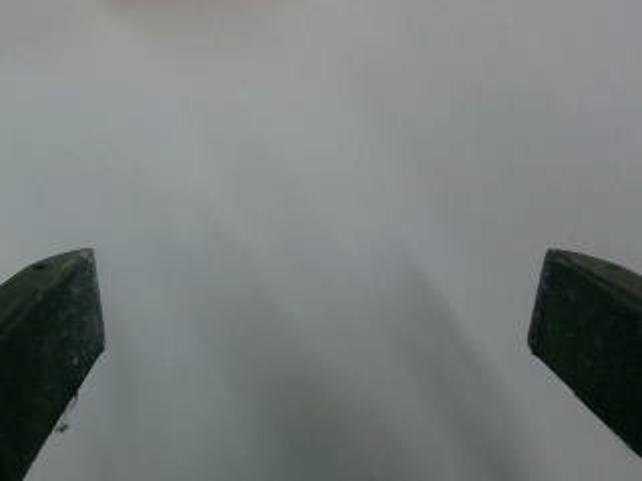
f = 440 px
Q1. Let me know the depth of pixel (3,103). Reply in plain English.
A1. Pixel (3,103) lies at roughly 13.5 centimetres from the camera.

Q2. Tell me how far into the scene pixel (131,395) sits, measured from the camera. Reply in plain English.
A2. Pixel (131,395) is at a depth of 11.7 centimetres.

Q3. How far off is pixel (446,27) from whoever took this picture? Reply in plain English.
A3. Pixel (446,27) lies at roughly 15.2 centimetres from the camera.

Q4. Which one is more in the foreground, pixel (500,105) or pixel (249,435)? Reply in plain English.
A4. From the camera's viewpoint, the closer of pixel (500,105) and pixel (249,435) is pixel (249,435).

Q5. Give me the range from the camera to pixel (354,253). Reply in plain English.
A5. From the viewpoint of this photo, pixel (354,253) is 13.0 centimetres away.

